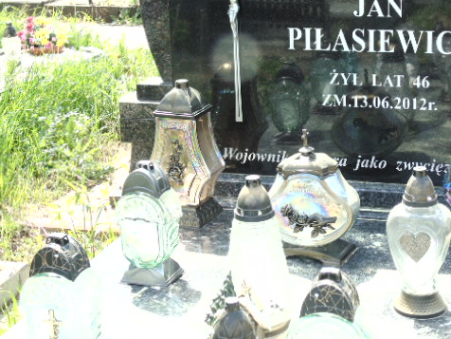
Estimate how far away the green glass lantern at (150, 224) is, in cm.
218.0
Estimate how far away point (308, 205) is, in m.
2.241
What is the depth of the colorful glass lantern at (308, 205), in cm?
230.9
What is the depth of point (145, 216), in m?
2.129
